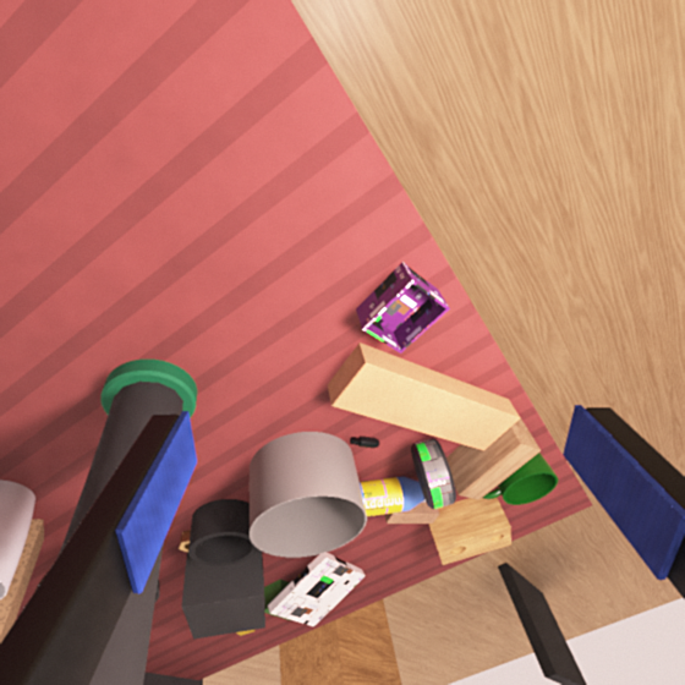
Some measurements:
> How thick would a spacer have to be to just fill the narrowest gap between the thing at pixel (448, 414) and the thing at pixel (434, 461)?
around 13 mm
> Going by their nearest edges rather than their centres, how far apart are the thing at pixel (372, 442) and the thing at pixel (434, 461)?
around 42 mm
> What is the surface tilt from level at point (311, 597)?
around 19 deg
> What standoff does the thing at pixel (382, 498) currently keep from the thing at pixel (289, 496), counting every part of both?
around 6 mm
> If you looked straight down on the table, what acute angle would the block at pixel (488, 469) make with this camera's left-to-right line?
around 57 deg
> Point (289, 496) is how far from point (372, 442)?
around 135 mm
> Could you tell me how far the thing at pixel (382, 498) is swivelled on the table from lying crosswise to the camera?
around 3 deg
